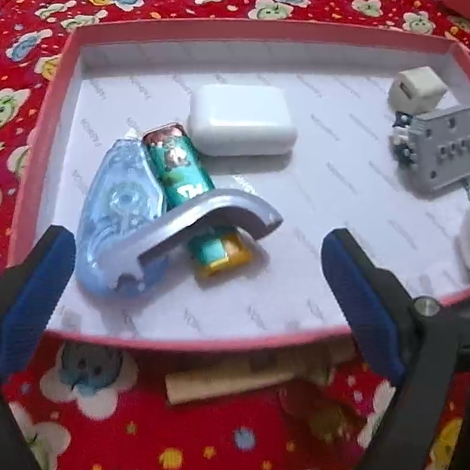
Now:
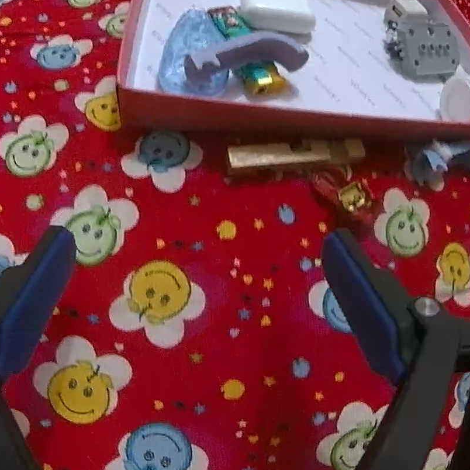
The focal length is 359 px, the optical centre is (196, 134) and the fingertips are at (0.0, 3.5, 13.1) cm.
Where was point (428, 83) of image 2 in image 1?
[446, 195]
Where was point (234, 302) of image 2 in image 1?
out of view
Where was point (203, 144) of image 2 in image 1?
[137, 359]
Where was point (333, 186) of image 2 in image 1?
[306, 408]
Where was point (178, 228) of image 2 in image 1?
[113, 457]
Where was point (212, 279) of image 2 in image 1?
out of view
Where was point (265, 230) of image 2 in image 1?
[218, 457]
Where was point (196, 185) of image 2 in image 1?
[132, 410]
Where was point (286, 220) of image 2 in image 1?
[244, 445]
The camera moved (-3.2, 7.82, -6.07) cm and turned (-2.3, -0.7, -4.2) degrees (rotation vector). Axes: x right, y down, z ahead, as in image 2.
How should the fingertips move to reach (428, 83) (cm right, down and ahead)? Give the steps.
Same point in image 1: (446, 195)
Lens distortion: too large to triangulate
Estimated depth ≈ 23.0 cm
Right of the camera ≈ 17.7 cm
Down from the camera ≈ -3.9 cm
From the fingertips = (right, down, depth) - fingertips = (17.7, -3.9, 23.0) - (0.0, 3.5, 13.1) = (17.7, -7.4, 9.9) cm
If I closed now, would that point be between the fingertips? no
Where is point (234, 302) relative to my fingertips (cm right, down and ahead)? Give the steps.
Same point in image 1: out of view, so can't triangulate
Estimated depth ≈ 14.3 cm
Right of the camera ≈ 1.6 cm
Down from the camera ≈ 7.3 cm
From the fingertips = (right, down, depth) - fingertips = (1.6, 7.3, 14.3) - (0.0, 3.5, 13.1) = (1.6, 3.8, 1.2) cm
If I closed now, would that point be between the fingertips? no
